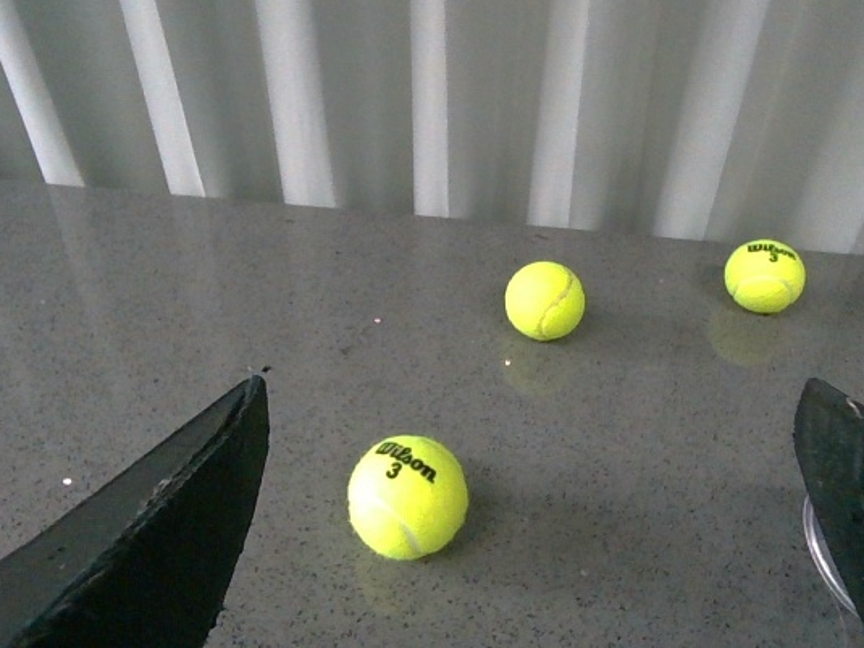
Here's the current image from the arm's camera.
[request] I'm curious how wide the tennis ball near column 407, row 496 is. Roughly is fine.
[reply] 7 centimetres
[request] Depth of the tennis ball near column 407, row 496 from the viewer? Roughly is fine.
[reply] 35 centimetres
